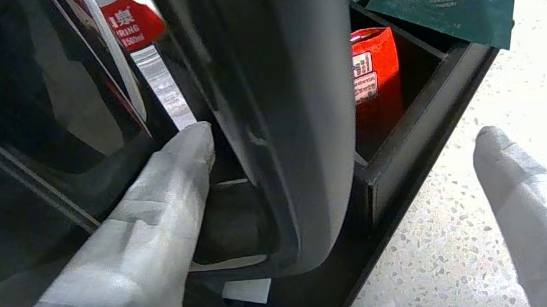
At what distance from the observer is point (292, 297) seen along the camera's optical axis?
0.672 feet

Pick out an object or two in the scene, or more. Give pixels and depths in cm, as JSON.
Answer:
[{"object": "tray wall", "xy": [426, 118], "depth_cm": 17.9}]

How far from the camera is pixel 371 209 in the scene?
18.0cm

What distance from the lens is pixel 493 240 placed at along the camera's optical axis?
19.8 cm

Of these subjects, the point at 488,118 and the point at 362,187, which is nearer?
the point at 362,187

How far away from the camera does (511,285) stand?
0.608 feet

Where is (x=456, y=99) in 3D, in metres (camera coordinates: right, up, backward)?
(0.104, 0.030, -0.222)

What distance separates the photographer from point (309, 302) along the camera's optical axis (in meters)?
0.20

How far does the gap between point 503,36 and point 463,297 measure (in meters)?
0.13

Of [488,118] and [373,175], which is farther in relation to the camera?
[488,118]

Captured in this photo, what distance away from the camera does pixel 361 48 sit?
0.19m

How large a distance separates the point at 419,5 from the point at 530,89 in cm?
10.7

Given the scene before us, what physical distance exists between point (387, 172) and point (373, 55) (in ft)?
0.20

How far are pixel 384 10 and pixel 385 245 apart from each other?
12.2cm

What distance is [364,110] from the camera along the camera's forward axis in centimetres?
20.5

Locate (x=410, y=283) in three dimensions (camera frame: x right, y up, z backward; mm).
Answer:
(69, -65, -196)

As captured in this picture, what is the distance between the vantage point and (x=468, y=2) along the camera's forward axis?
0.19 m
